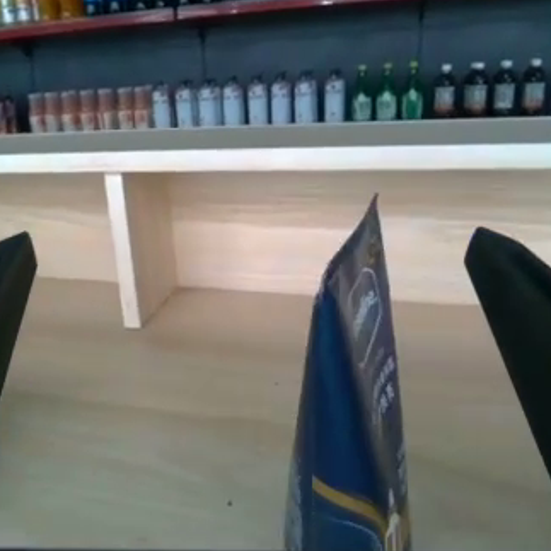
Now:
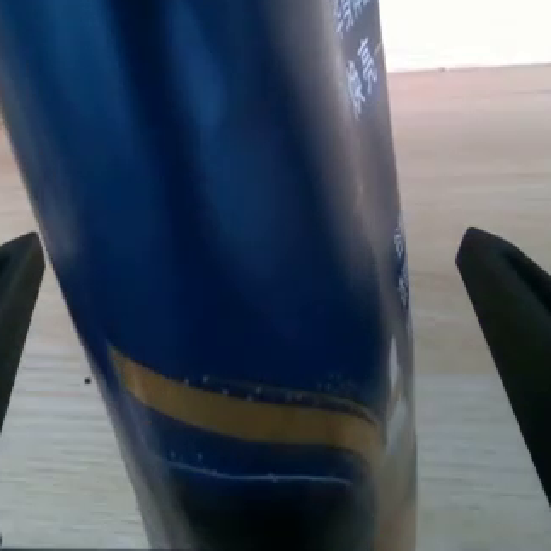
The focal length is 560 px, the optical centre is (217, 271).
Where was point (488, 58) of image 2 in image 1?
hidden
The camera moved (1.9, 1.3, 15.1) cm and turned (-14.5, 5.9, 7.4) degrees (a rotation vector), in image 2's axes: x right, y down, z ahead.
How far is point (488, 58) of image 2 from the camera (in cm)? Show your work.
In image 1: hidden, so can't triangulate
Depth by eye ~ 34.1 cm
